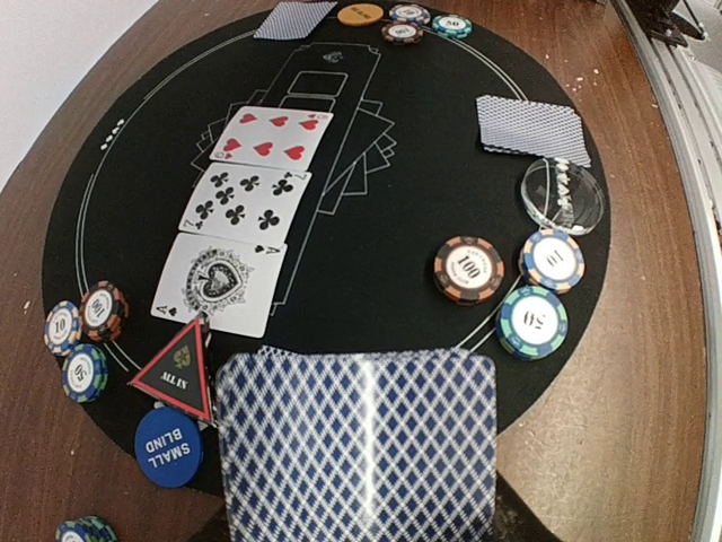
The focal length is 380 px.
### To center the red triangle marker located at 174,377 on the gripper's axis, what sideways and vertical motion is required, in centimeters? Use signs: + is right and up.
[-11.5, -4.3]

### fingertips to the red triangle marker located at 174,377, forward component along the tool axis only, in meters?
0.090

